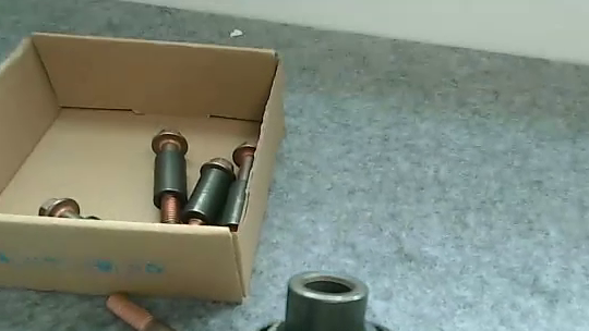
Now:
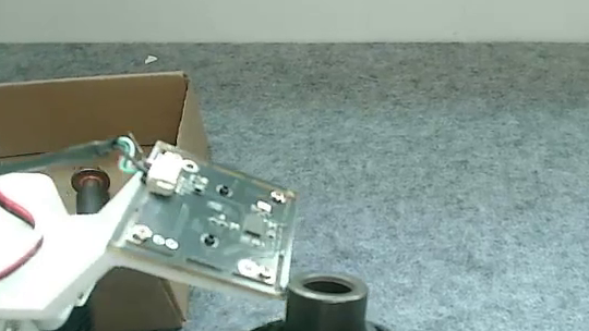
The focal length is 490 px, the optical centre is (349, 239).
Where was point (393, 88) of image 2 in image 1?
[473, 96]
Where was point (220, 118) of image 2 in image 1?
[299, 101]
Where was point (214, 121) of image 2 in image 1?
[292, 103]
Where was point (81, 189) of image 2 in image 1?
[160, 152]
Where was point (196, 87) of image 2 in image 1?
[282, 67]
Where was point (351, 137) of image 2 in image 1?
[426, 140]
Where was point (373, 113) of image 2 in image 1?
[450, 119]
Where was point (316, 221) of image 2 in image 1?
[383, 219]
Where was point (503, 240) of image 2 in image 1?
[571, 268]
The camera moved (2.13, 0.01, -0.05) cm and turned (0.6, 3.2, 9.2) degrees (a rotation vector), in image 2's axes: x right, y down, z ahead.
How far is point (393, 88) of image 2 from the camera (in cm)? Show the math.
In image 1: (473, 96)
Lens distortion: small
With the camera's turn undone = (473, 96) rotated by (-0.6, -3.2, -9.2) degrees = (420, 88)
Disparity in x = 420 - 393 = 27 px
Pixels from centre = 420 - 349 = 71 px
Depth = (focal length * move right - pixels from centre * move ahead) / disparity = (490 * 2.13 - 71 * (-0.05)) / 27 = (1043.7 - (-3.55)) / 27 = 1047.25 / 27 = 38.8 cm
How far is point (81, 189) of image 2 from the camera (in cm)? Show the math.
In image 1: (160, 152)
Lens distortion: small
With the camera's turn undone = (160, 152) rotated by (-0.6, -3.2, -9.2) degrees = (117, 189)
Disparity in x = 117 - 81 = 36 px
Pixels from centre = 117 - 349 = -232 px
Depth = (focal length * move right - pixels from centre * move ahead) / disparity = (490 * 2.13 - (-232) * (-0.05)) / 36 = (1043.7 - 11.6) / 36 = 1032.1 / 36 = 28.7 cm
